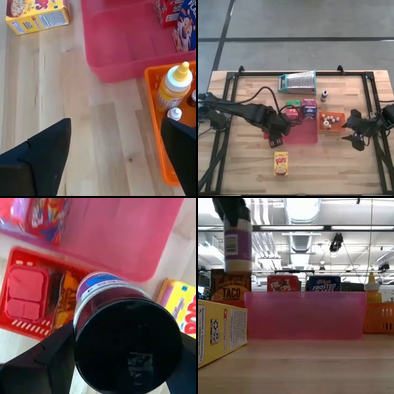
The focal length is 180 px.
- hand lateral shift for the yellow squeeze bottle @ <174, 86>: Right 2.6 in.
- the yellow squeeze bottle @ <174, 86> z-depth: 7.7 in.
